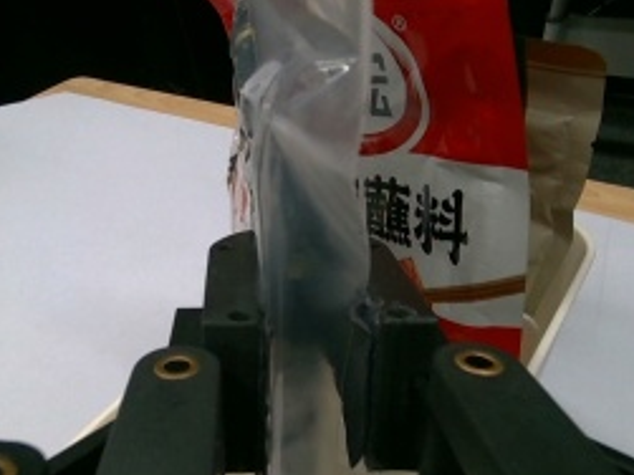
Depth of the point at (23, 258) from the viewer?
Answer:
403 mm
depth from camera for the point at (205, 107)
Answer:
638 mm
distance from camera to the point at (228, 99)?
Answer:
1747 mm
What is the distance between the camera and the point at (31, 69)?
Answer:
1310 mm
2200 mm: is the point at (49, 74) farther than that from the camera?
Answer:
No
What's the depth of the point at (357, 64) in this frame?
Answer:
74 mm
